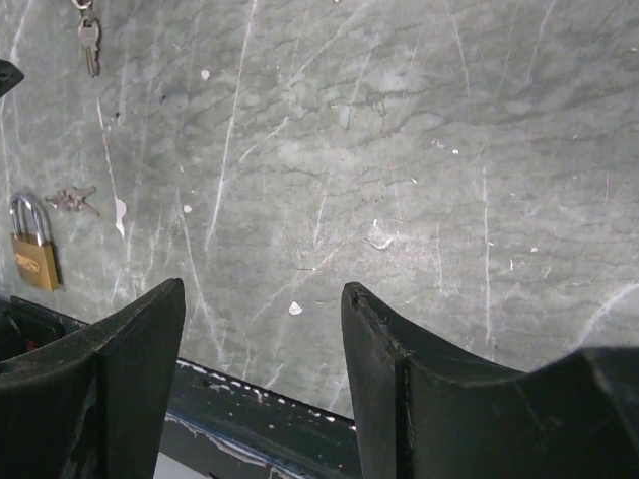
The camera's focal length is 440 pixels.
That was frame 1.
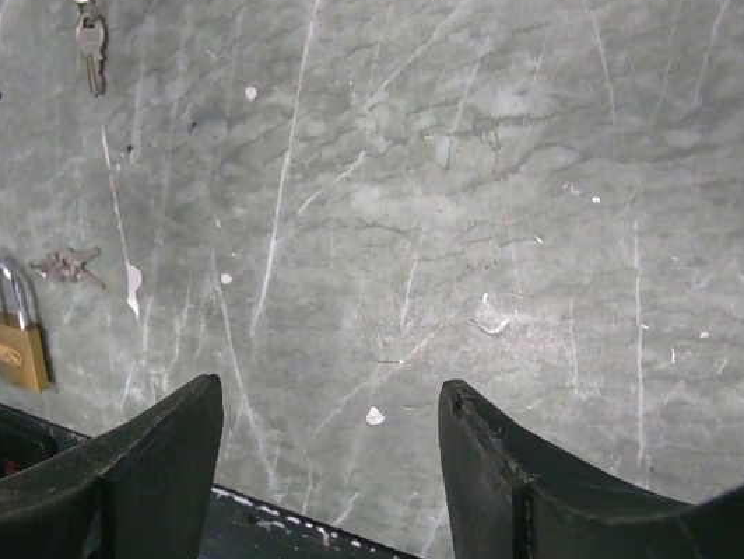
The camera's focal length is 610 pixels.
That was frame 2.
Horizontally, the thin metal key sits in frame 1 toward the left.
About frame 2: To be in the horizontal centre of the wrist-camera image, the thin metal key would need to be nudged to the right.
